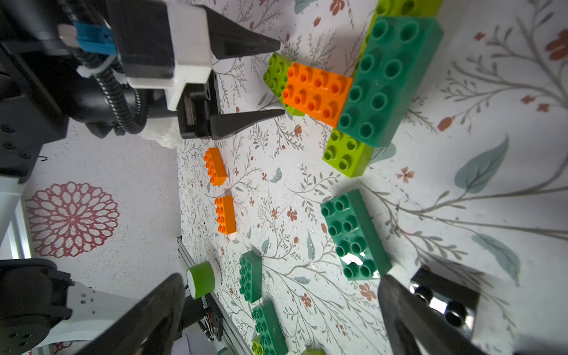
From this vantage point, how far off is the black brick @ [442, 301]? Answer in centimetres. Digits only.
Answer: 12.0
For a two-finger grasp, how wide is the loose dark green brick @ [353, 234]? Answer in centimetres. Digits only.
Answer: 3.5
what is distance of the loose dark green brick @ [353, 234] to the camera
Answer in centimetres. Digits only.
Answer: 16.1
